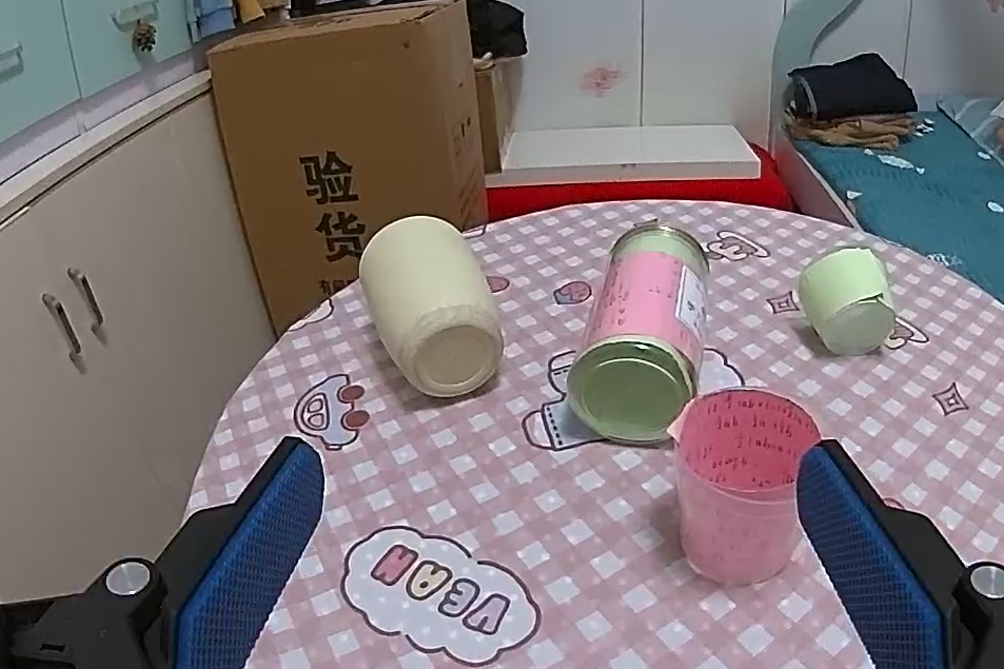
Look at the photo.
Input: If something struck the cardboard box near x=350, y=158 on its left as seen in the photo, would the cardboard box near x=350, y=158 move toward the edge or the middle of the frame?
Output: the middle
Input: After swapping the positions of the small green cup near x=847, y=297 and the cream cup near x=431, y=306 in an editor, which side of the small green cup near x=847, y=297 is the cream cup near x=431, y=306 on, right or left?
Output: right
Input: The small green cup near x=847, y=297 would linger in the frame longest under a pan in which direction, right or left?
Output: right
